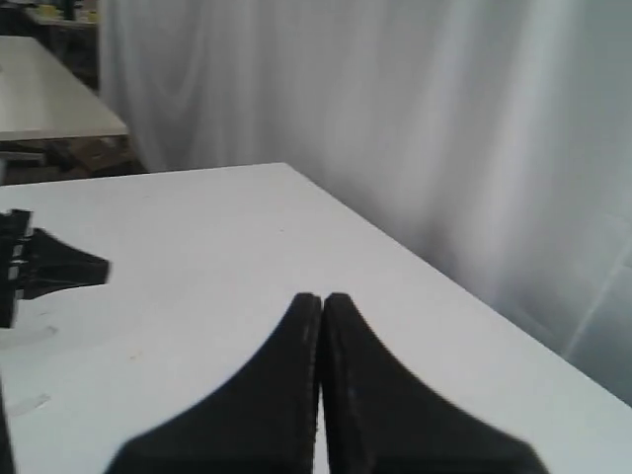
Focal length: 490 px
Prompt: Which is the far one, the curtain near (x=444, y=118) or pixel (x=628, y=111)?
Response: curtain near (x=444, y=118)

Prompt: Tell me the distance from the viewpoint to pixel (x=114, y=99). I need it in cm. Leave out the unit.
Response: 237.5

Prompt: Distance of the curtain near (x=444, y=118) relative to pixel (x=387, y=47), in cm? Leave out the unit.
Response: 19.6

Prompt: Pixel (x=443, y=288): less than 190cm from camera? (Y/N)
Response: Y.

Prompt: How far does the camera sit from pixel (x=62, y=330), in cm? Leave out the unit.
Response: 64.2

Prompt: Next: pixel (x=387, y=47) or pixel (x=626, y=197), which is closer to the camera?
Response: pixel (x=626, y=197)

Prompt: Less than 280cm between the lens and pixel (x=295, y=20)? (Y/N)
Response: Y.

